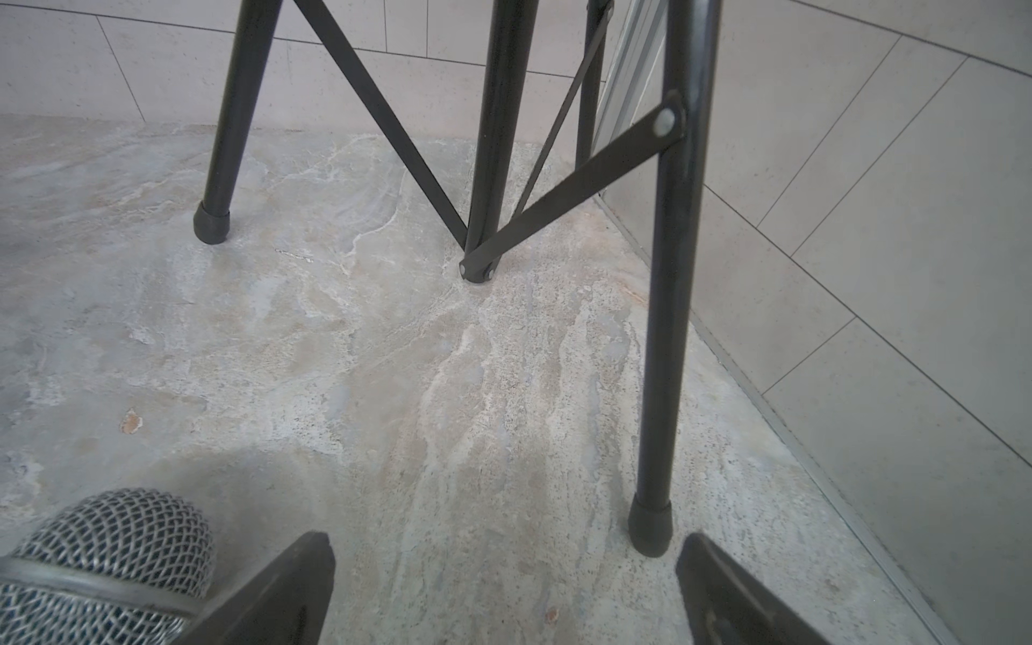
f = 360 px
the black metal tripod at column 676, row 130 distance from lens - 3.9 inches.
